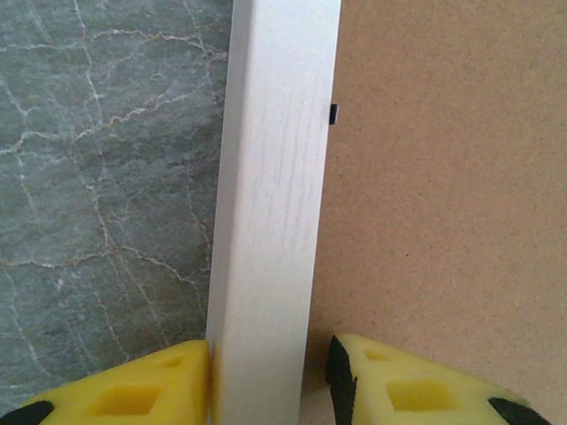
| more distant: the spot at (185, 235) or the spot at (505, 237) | The spot at (505, 237) |
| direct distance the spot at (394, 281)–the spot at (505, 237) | 4 centimetres |
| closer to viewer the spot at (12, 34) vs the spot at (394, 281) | The spot at (12, 34) |
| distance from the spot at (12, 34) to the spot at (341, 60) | 8 centimetres |
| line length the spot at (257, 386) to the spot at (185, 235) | 4 centimetres |
